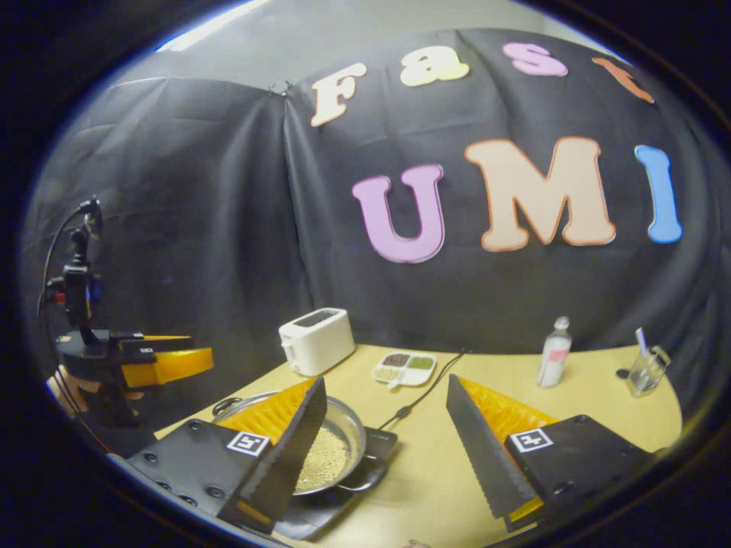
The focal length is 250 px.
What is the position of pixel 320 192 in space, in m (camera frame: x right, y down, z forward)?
(-0.154, -0.306, 0.763)

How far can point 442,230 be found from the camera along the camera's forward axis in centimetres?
59.5

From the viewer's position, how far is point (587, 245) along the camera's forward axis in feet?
1.327

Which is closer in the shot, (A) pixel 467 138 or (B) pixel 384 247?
(A) pixel 467 138

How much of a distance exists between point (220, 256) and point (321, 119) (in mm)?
641

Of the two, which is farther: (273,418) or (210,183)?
(210,183)

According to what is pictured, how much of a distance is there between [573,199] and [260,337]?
3.217ft

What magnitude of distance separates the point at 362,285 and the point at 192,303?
0.576 meters

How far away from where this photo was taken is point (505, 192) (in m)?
0.488

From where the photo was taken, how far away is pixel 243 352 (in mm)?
683

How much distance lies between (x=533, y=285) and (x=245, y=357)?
0.879 m

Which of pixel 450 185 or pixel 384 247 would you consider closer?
pixel 450 185

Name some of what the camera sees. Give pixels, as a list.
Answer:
- induction cooktop (362,468)

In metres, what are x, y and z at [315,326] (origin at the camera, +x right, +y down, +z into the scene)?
(-0.125, 0.145, 0.580)

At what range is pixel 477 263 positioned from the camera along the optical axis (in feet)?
1.869

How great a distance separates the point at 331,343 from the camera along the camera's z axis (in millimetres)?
611

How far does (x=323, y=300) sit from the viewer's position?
0.855m

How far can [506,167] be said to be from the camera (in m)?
0.470
